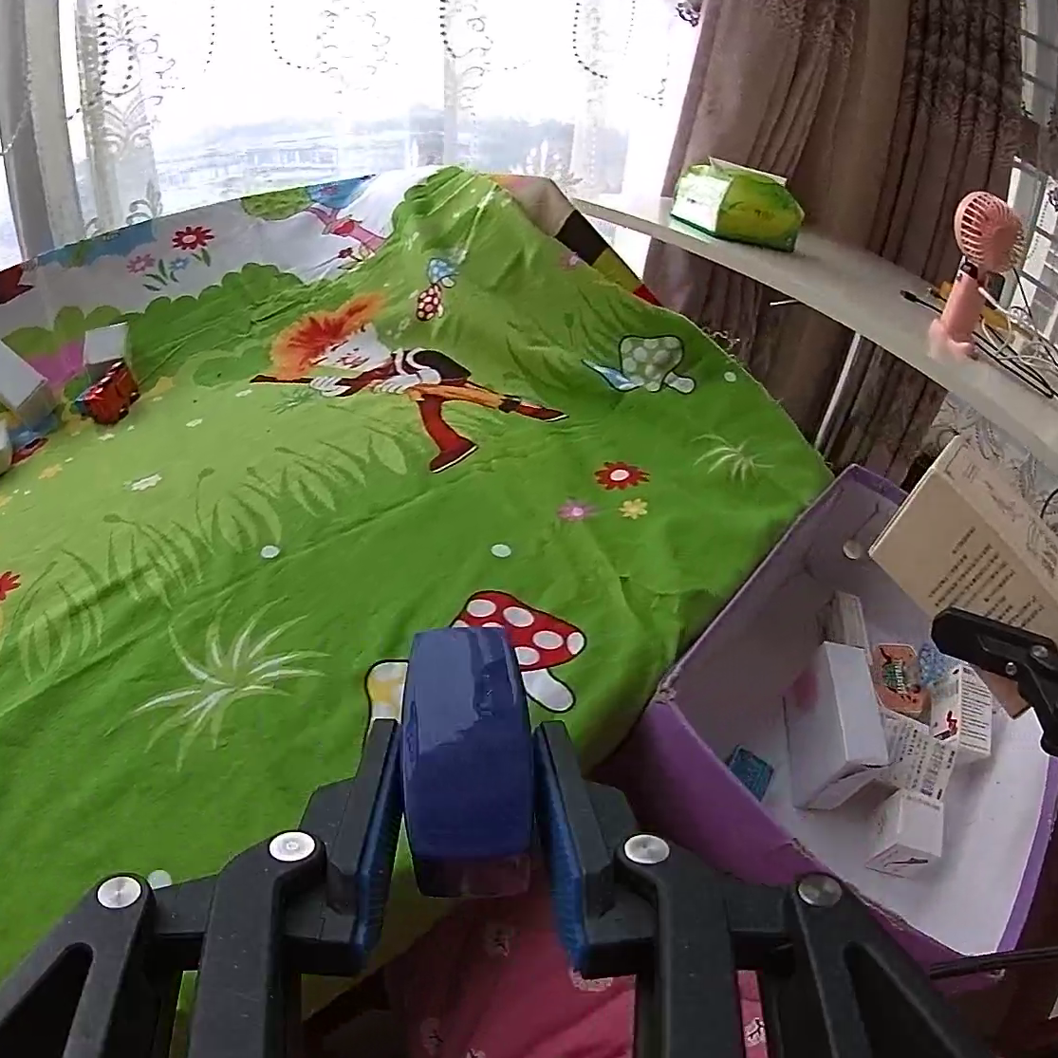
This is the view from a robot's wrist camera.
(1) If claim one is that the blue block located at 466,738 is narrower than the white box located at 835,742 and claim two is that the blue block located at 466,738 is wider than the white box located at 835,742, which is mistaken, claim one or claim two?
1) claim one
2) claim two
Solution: 2
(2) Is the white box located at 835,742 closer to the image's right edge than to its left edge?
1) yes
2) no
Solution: 1
